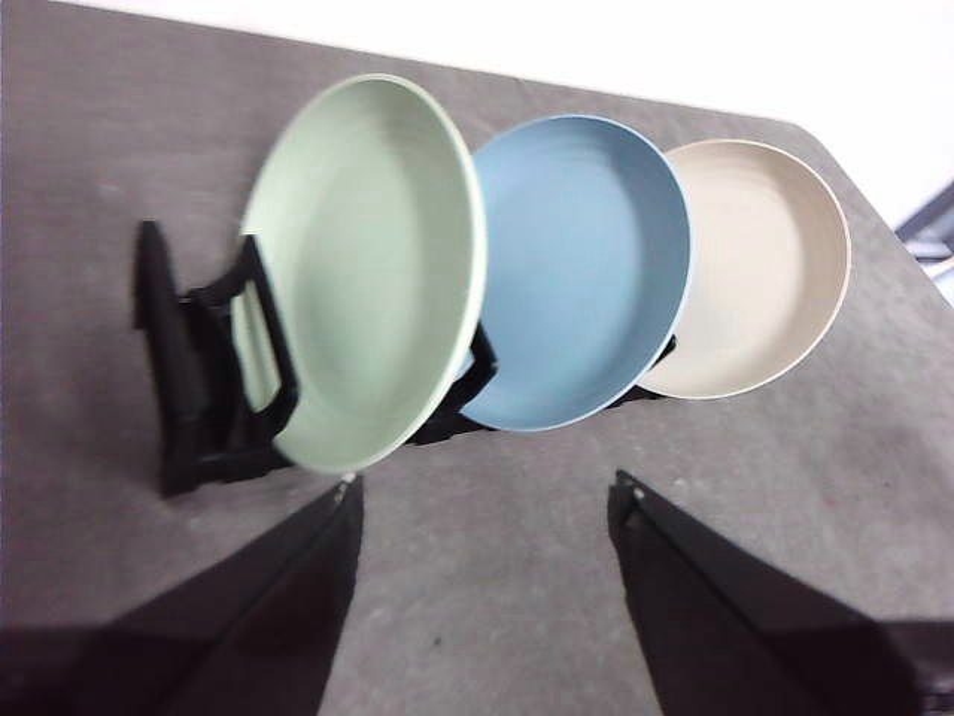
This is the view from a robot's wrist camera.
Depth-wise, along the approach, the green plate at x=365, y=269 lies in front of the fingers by 254 millimetres.
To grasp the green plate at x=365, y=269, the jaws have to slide left.
